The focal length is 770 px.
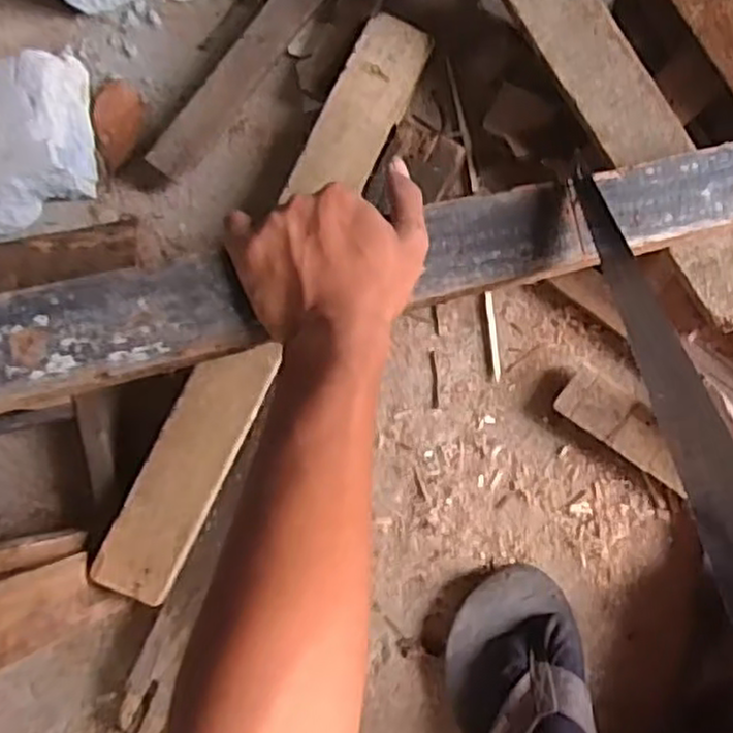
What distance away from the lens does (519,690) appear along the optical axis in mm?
568

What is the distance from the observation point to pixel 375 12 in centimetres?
63.3

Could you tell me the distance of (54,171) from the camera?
0.663 metres

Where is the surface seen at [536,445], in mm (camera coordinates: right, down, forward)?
(145, 67, 630)

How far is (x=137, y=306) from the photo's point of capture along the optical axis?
468 millimetres

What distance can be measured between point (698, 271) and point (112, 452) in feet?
1.611

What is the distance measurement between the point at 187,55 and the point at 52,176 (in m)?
0.155

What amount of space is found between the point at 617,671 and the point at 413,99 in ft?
1.659

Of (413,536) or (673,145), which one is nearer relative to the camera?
(673,145)

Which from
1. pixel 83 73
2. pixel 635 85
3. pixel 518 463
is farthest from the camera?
pixel 83 73

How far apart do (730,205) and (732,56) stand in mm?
122

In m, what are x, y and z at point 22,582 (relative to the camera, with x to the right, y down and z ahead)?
(-0.221, 0.144, 0.567)

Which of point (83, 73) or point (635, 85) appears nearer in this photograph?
point (635, 85)

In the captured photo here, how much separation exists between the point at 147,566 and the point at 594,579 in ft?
1.150

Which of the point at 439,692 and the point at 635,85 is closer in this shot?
the point at 635,85

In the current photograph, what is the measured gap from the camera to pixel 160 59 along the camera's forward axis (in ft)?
2.328

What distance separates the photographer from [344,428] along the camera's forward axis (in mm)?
373

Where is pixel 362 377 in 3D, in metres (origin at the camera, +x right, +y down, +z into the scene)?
(0.001, 0.006, 0.399)

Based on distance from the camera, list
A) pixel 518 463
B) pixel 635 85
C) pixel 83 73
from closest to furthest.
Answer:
1. pixel 635 85
2. pixel 518 463
3. pixel 83 73

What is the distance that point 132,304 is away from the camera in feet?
1.535

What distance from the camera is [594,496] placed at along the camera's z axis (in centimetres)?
61.6

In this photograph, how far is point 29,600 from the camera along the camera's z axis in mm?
571

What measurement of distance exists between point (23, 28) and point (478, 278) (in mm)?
505
